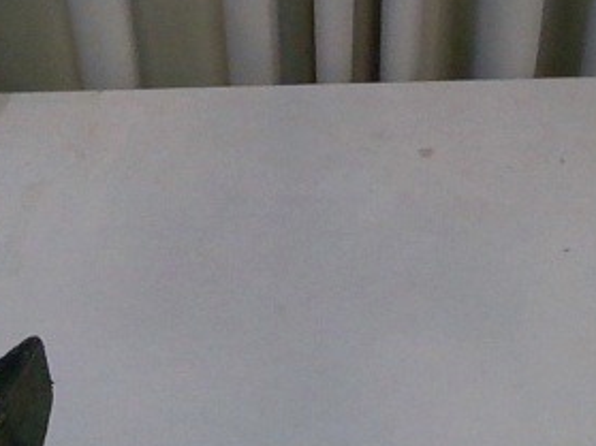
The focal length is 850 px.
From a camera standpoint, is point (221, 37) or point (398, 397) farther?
point (221, 37)

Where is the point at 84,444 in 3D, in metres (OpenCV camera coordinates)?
(-0.078, 0.081, 0.317)

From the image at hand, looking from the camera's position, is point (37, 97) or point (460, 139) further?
point (37, 97)

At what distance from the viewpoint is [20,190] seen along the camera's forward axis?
1.522 feet

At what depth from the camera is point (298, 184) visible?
0.464m

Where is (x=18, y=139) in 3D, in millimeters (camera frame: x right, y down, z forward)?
(-169, -51, 514)

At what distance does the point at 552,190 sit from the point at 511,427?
0.567 feet

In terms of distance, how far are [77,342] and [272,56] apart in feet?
0.951

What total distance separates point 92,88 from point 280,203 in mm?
227

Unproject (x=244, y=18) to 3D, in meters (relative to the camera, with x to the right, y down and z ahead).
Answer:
(-0.037, -0.141, 0.580)

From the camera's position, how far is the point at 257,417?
32.5cm

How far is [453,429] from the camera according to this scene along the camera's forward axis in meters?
0.318

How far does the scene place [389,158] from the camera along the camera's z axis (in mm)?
485

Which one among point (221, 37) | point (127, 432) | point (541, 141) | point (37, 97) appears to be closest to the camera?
point (127, 432)

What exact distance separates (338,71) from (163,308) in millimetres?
262

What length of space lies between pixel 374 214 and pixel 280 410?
0.141m

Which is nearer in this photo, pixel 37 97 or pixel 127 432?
pixel 127 432

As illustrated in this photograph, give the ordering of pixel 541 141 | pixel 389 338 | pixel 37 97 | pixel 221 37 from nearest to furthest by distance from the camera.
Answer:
pixel 389 338 → pixel 541 141 → pixel 37 97 → pixel 221 37

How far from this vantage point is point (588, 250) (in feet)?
1.336

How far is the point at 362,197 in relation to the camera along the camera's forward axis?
0.452 m

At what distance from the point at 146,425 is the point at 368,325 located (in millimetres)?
102

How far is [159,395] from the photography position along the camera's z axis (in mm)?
336

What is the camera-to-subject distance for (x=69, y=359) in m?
0.355
